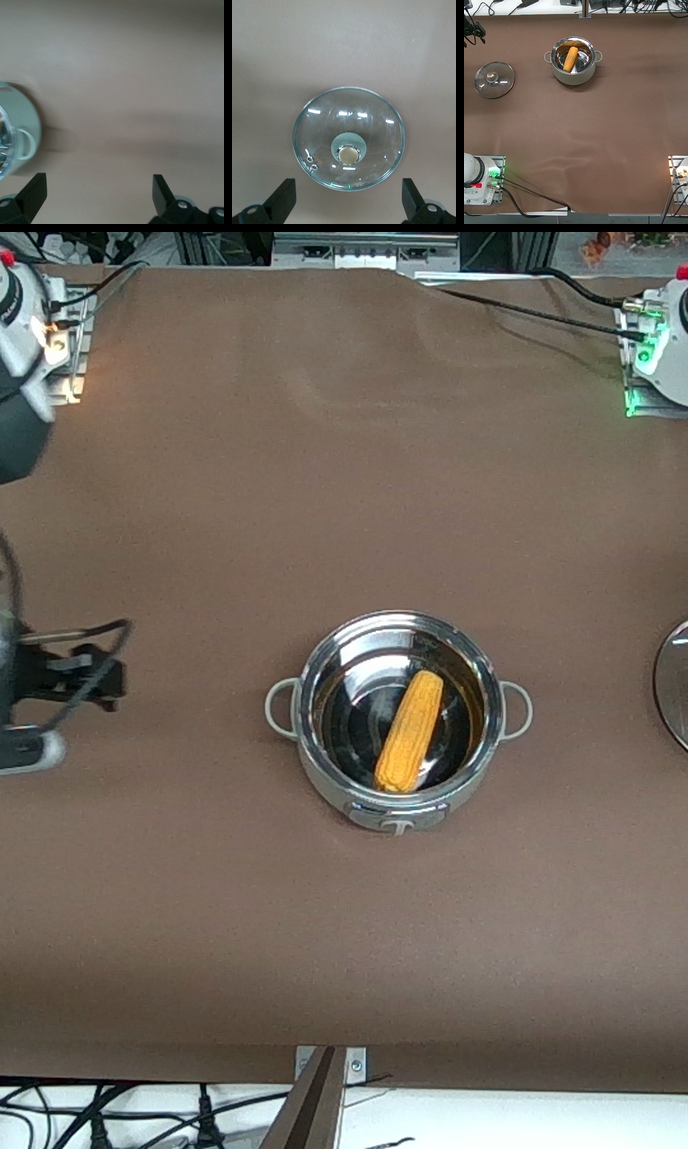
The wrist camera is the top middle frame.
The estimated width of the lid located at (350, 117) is 0.241 metres.
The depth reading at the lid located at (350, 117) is 0.379 metres.
